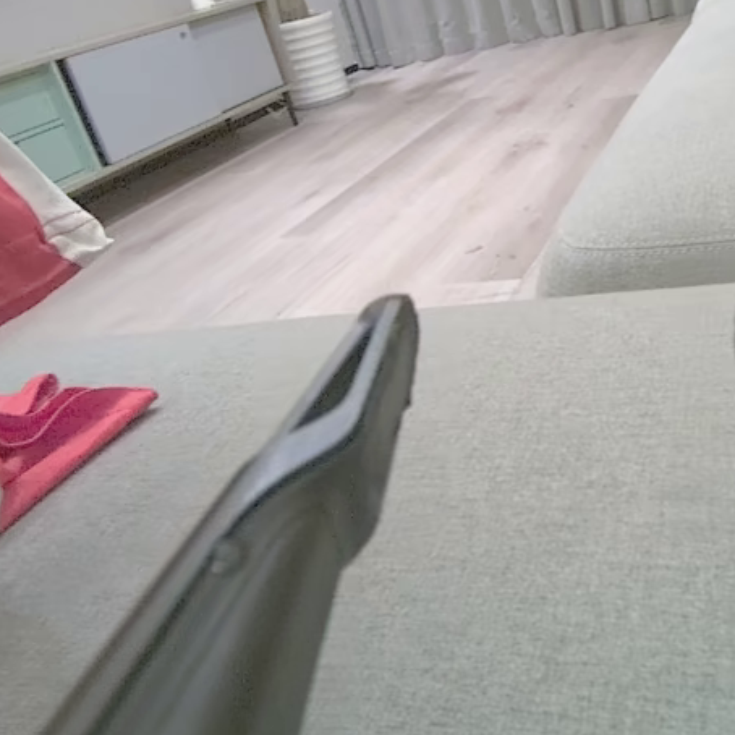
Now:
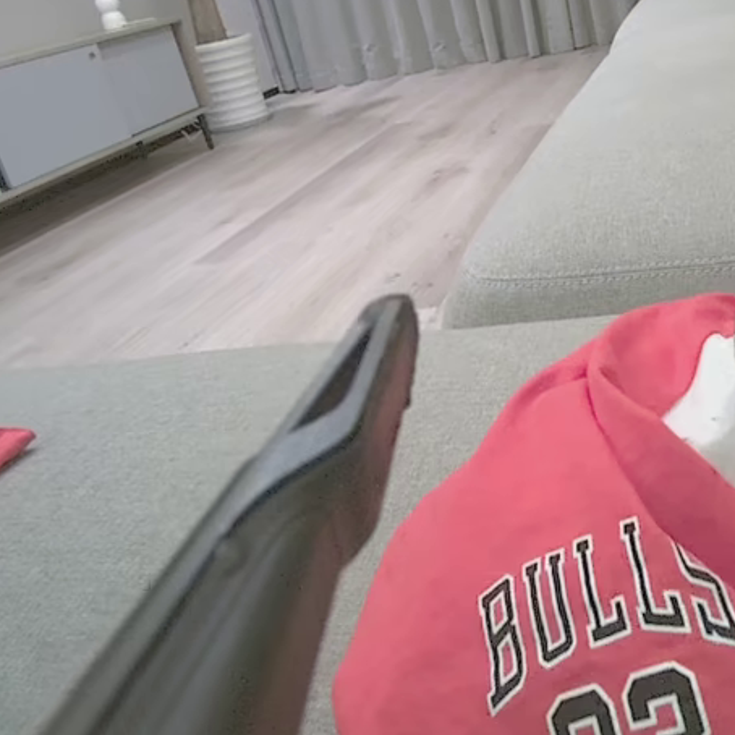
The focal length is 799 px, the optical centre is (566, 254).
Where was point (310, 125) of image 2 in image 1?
[389, 101]
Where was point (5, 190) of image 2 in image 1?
[106, 165]
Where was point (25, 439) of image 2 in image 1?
[148, 399]
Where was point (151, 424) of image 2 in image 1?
[267, 386]
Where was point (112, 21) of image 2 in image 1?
[201, 1]
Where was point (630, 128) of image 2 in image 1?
[724, 95]
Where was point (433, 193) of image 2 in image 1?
[512, 166]
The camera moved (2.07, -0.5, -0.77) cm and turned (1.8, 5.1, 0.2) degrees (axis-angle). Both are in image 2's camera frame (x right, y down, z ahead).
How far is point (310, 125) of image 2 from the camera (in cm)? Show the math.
Match in image 1: (389, 101)
Lens distortion: small
Corrected for the turn = (389, 101) rotated by (-1.8, -5.1, -0.2) degrees = (313, 124)
Shift in x = 313 - 310 = 3 px, too small to triangulate
Depth by eye ≈ 314.5 cm
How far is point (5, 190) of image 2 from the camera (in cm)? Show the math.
Match in image 1: (106, 165)
Lens distortion: small
Corrected for the turn = (106, 165) rotated by (-1.8, -5.1, -0.2) degrees = (7, 188)
Shift in x = 7 - 5 = 2 px, too small to triangulate
Depth by eye ≈ 217.9 cm
